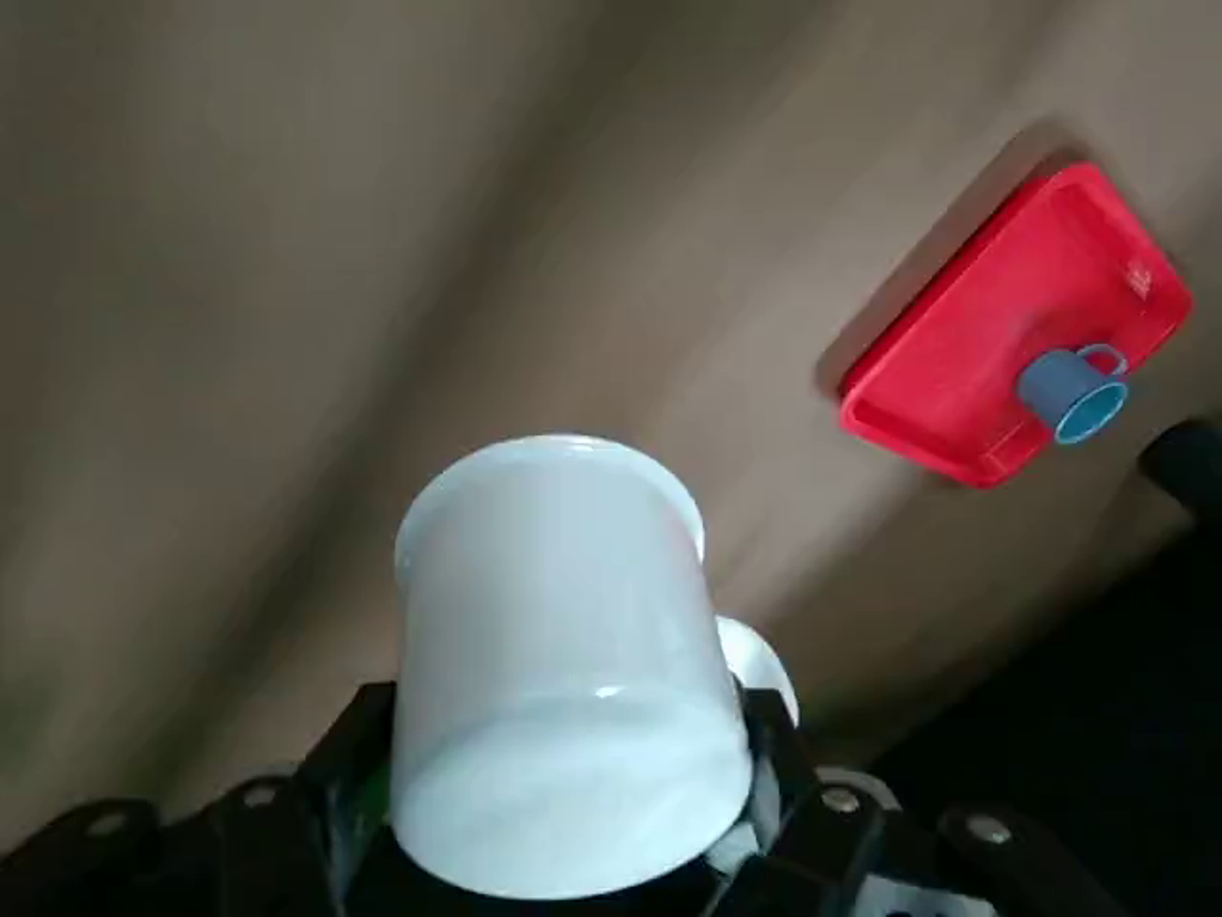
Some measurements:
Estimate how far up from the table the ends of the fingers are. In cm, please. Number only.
32.8
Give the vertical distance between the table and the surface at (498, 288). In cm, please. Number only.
0.0
